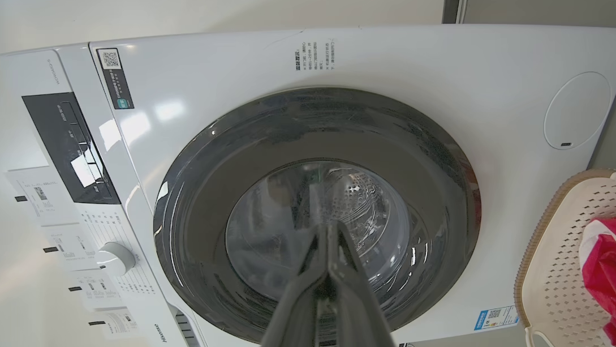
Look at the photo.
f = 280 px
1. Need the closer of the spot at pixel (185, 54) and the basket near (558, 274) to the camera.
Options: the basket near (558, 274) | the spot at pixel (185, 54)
the spot at pixel (185, 54)
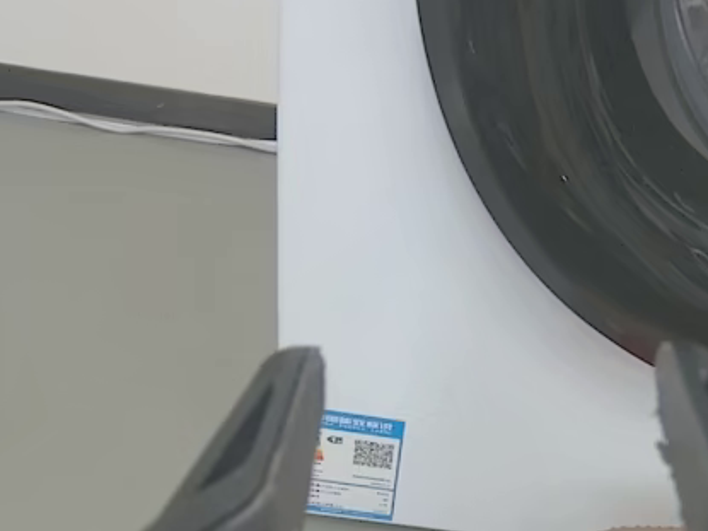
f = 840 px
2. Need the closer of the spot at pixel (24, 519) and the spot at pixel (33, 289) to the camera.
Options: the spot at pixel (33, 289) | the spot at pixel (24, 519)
the spot at pixel (24, 519)
